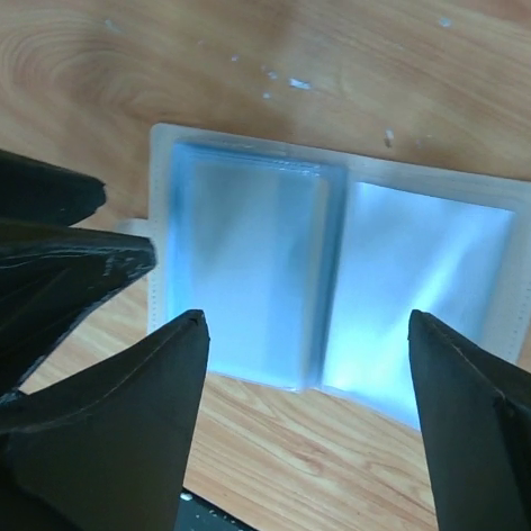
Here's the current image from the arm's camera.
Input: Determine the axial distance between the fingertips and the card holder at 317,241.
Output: Around 4.6 centimeters
